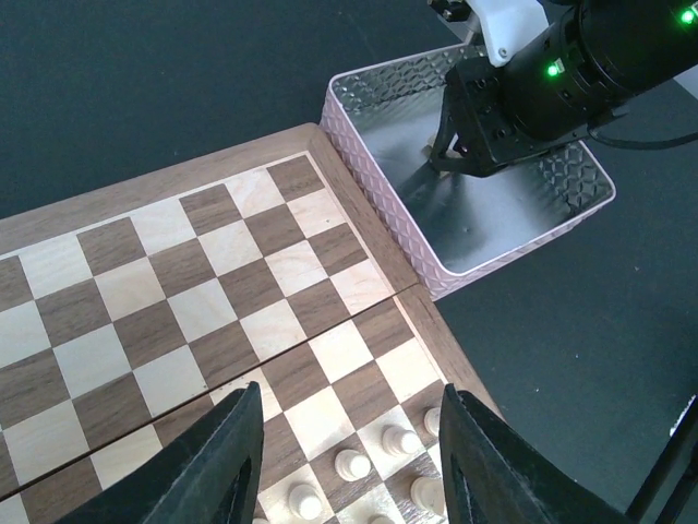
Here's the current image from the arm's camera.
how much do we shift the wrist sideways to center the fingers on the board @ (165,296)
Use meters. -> 0.109 left
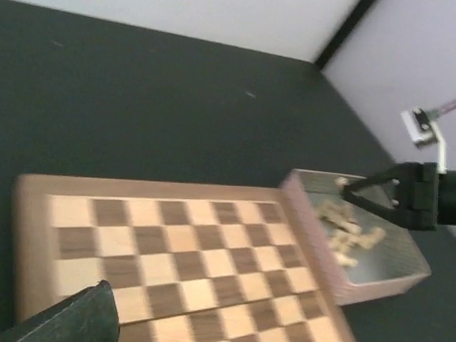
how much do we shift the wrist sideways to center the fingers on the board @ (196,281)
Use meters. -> 0.085 left
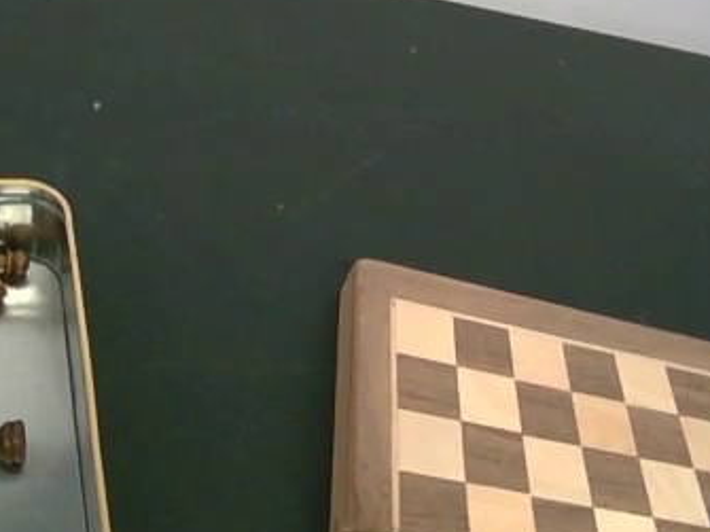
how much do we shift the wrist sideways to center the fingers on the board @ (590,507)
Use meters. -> 0.108 right
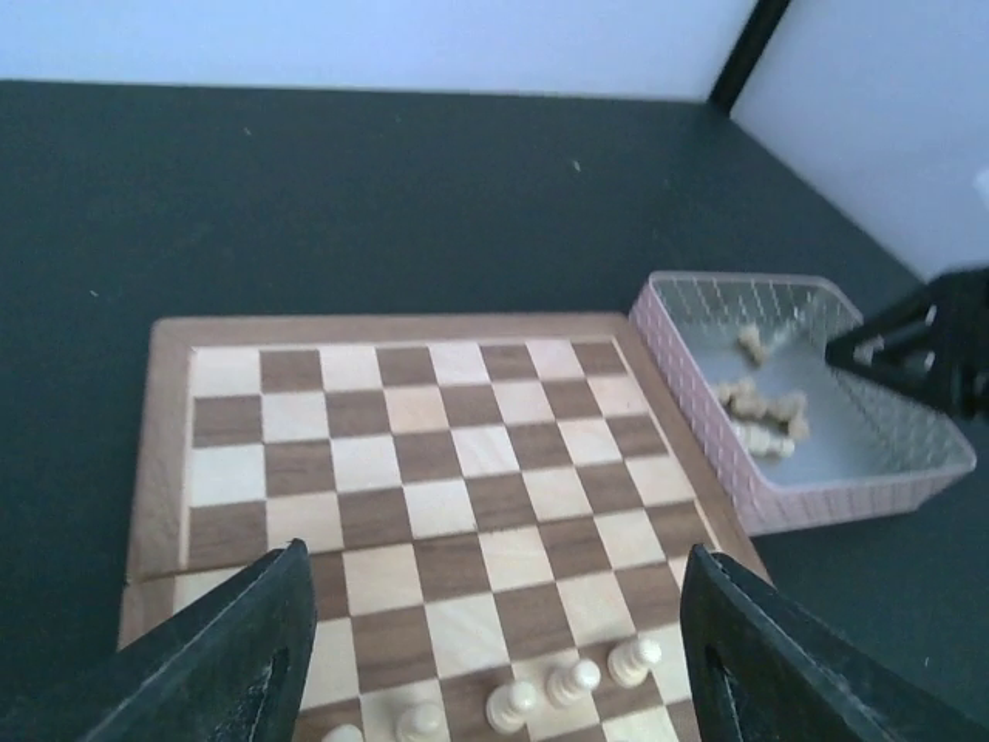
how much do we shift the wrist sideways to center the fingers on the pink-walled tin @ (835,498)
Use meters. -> 0.186 right
